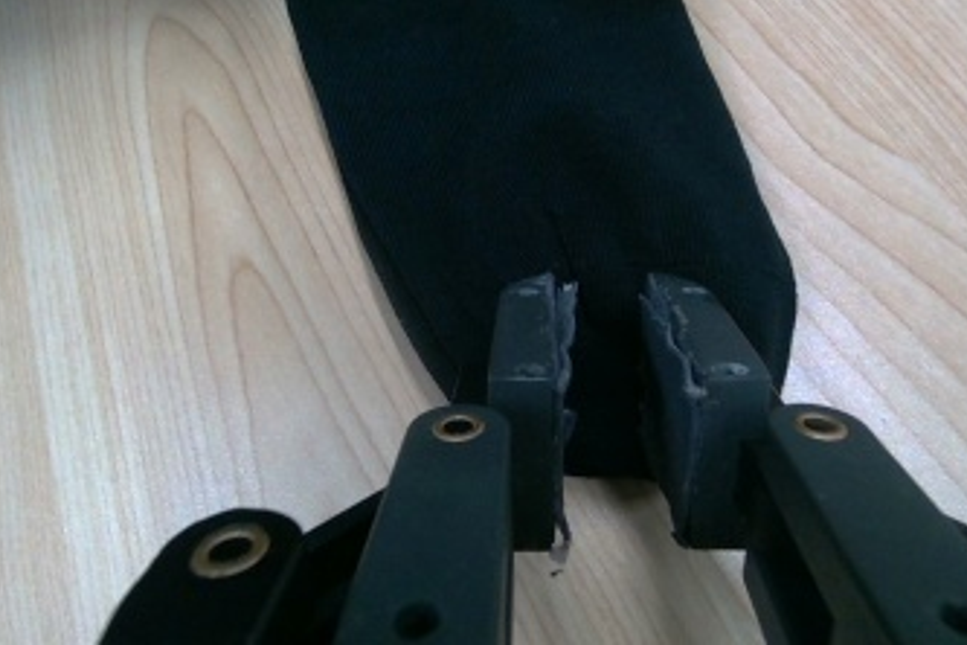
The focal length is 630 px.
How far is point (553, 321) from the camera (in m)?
0.086
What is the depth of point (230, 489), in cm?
11.6
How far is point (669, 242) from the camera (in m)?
0.101
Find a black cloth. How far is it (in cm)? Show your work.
Location: (535, 140)
Opposite edges: (371, 251), (725, 105)
Apparent span = √((725 - 371)² + (251 - 105)²) = 383 px
Real span ≈ 7.5 cm
Distance = focal length · real span / apparent span = 630 · 7.5 / 383 = 12.3 cm
